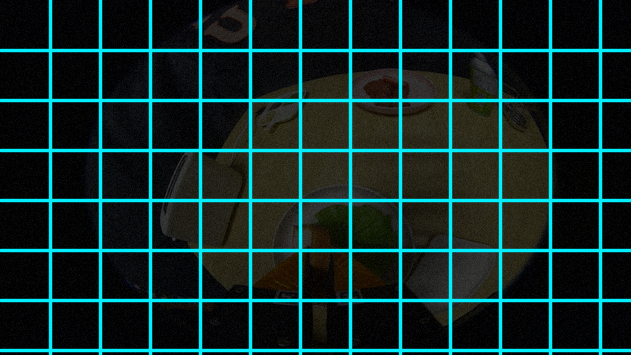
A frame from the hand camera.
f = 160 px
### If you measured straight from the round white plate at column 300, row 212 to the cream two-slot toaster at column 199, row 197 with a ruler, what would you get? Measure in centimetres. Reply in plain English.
21.4 cm or so.

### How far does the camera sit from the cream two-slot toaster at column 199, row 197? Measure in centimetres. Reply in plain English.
Around 26.1 cm.

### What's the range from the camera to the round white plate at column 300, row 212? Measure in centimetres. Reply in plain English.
Roughly 25.4 cm from the viewpoint.

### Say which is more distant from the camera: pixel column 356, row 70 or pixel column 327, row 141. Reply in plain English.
Looks like pixel column 356, row 70.

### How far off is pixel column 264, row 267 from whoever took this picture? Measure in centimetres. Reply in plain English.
It's roughly 25.5 cm from the lens.

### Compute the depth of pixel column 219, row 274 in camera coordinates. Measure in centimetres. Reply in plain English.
That's 29.9 cm.

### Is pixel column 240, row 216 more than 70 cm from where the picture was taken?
Nope.

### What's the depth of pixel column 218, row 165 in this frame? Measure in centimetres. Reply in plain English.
About 30.2 cm from the camera.

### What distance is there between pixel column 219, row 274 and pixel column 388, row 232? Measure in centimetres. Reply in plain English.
That's roughly 42.5 cm.

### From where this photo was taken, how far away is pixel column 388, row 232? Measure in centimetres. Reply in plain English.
I'd estimate 18.7 cm.

